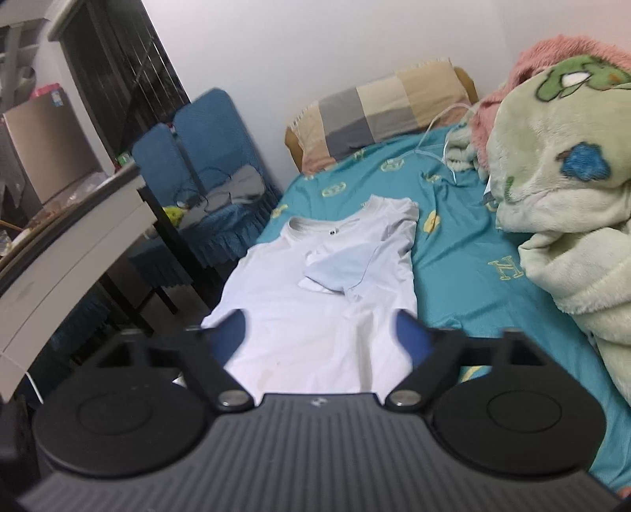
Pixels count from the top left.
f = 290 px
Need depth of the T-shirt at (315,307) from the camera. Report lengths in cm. Roughly 44.5 cm from the viewpoint.
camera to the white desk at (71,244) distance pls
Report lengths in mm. Roughly 555 mm.
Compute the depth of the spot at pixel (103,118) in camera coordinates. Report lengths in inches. Depth: 60.4 in.
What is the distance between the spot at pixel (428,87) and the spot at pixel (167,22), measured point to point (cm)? Around 135.0 cm, point to point.
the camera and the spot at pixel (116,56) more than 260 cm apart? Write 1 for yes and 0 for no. 0
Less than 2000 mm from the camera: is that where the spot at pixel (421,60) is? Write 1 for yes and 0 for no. 1
